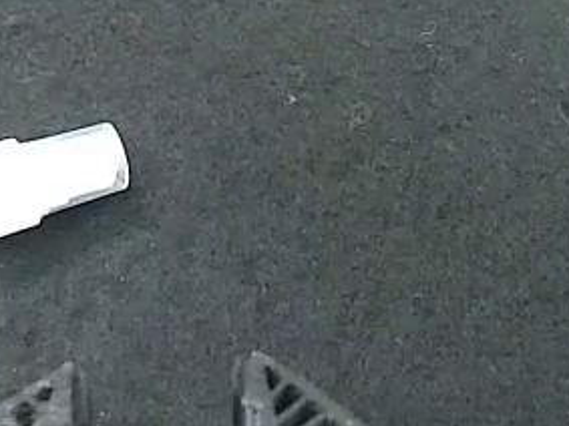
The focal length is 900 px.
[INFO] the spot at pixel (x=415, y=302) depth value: 26.0 centimetres
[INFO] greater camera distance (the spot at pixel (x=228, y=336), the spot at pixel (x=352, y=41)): The spot at pixel (x=352, y=41)
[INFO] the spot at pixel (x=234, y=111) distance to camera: 28.4 centimetres
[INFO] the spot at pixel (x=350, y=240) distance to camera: 26.7 centimetres
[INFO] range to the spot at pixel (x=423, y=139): 28.7 centimetres
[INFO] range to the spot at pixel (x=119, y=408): 23.3 centimetres
